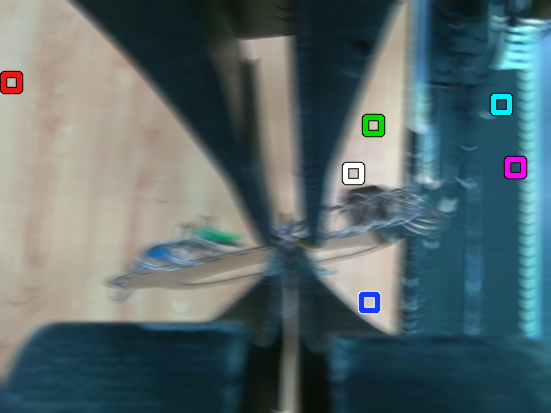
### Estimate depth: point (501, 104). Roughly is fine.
38 centimetres

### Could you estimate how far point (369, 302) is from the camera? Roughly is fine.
36 centimetres

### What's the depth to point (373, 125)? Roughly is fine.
38 centimetres

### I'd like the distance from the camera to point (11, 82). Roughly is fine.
40 centimetres

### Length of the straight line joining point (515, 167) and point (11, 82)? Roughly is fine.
53 centimetres

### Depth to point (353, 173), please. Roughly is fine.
38 centimetres

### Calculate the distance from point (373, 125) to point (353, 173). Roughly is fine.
5 centimetres

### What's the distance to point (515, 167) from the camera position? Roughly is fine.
37 centimetres

